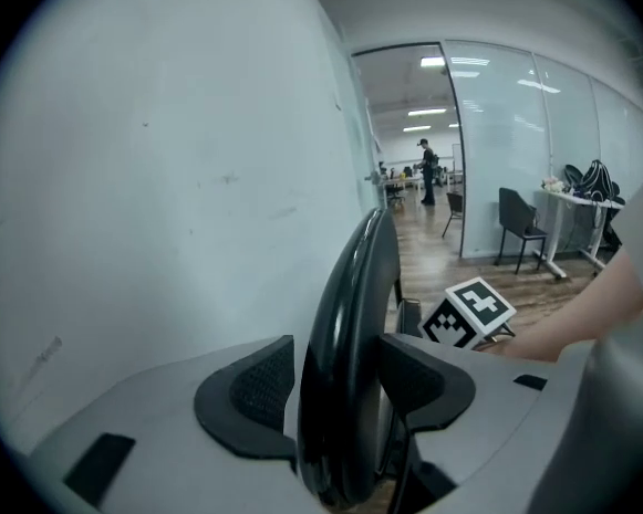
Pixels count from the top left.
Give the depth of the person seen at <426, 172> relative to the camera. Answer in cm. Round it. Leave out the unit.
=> 359
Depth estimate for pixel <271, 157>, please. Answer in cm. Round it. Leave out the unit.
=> 29
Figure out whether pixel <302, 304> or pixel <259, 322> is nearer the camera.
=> pixel <259, 322>
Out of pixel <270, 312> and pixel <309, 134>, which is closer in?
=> pixel <270, 312>
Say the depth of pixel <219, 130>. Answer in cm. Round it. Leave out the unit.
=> 19
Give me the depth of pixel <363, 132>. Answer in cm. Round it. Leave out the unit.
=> 93
